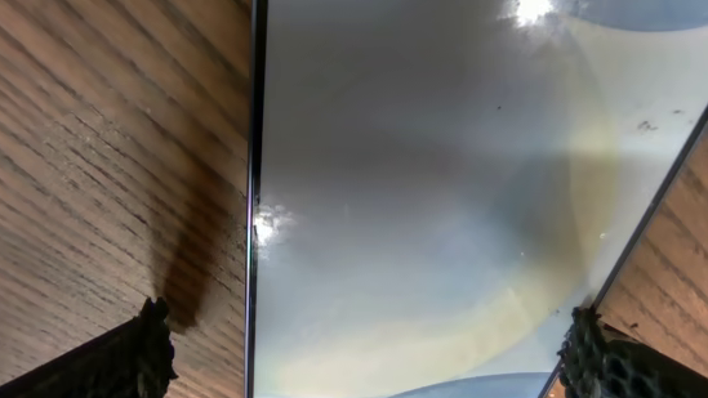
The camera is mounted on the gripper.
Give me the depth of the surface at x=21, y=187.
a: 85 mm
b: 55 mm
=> a: 85 mm
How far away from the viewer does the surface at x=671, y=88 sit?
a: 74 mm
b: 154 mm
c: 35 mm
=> a: 74 mm
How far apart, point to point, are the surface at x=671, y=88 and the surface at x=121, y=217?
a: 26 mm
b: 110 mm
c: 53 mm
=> b: 110 mm
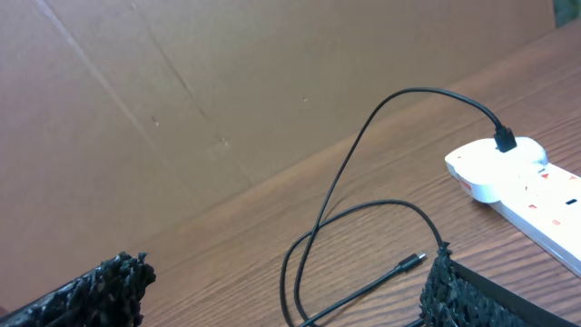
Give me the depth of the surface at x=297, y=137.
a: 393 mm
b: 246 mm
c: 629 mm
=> c: 629 mm
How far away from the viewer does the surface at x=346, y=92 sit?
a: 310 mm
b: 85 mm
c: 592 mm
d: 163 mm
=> c: 592 mm
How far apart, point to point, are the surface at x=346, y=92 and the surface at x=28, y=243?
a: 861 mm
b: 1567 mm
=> a: 861 mm
